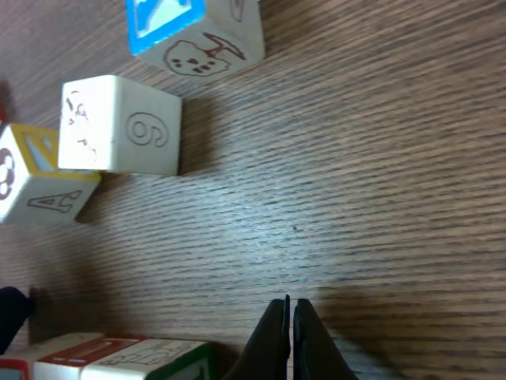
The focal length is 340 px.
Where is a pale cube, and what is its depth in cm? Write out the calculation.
Position in the image: (37, 193)
Endpoints: (40, 129), (40, 222)
Span in pixels = 222 - 129 = 93 px
True span ≈ 4.0 cm
Distance from the camera = focal length × true span / span in pixels = 340 × 4.0 / 93 = 14.6 cm
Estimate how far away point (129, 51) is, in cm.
14.8
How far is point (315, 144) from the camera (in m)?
0.10
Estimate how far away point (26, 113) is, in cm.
18.9
